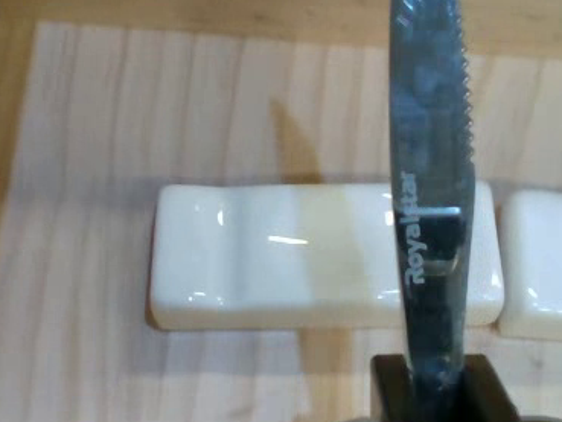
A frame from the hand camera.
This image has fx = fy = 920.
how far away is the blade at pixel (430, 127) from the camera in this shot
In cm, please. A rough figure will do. 16 cm.
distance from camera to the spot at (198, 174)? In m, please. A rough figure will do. 0.31 m.
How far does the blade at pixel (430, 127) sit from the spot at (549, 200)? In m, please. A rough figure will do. 0.14 m.
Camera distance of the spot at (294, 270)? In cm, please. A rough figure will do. 28 cm.
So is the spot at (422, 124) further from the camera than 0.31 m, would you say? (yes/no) No.
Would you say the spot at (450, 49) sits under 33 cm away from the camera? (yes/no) Yes.
